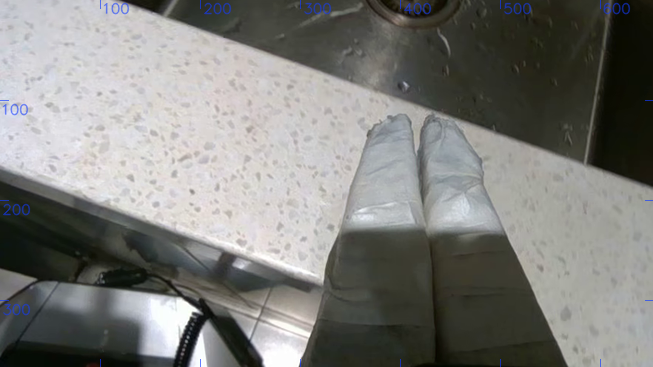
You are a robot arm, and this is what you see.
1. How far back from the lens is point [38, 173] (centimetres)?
About 21.7 cm.
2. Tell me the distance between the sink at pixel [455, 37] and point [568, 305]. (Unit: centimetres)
About 38.7 cm.
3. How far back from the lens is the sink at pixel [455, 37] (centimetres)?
About 51.7 cm.
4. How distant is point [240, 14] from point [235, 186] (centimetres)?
About 36.1 cm.
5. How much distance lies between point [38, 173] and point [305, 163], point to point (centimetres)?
About 11.5 cm.
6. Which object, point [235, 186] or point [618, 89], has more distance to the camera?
Point [618, 89].
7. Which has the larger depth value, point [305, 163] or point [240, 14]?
Point [240, 14].
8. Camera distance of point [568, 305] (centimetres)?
About 19.9 cm.
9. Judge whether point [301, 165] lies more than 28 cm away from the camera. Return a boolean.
False
